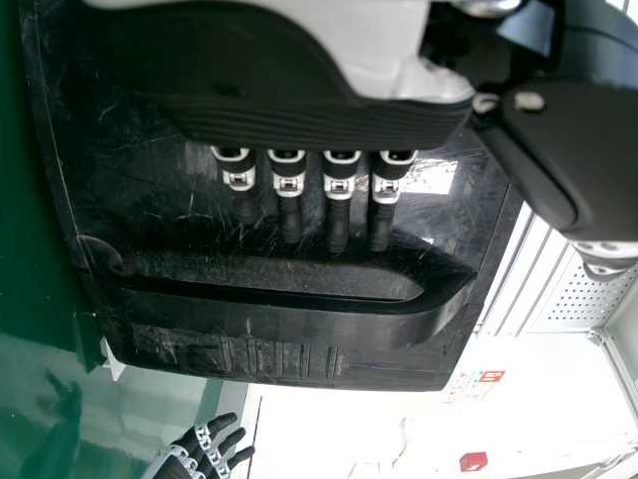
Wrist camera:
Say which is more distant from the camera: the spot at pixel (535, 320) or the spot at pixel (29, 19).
I'd go with the spot at pixel (535, 320).

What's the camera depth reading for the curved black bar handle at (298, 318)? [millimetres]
Approximately 169 mm.

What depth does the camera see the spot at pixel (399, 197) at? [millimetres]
The spot at pixel (399, 197) sits about 174 mm away.

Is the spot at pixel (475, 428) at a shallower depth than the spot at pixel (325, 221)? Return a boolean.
False

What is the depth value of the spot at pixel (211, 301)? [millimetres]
Its depth is about 166 mm.

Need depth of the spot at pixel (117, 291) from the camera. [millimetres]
Its depth is about 169 mm.

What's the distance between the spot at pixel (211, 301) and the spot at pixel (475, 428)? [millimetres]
1342 mm or so.

